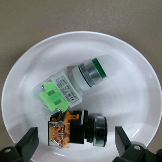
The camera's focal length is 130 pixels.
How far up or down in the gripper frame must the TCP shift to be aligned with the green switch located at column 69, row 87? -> Up: 5.8 centimetres
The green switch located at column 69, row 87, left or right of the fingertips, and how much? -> Left: 0.5 centimetres
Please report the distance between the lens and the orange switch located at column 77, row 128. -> 14.3 centimetres
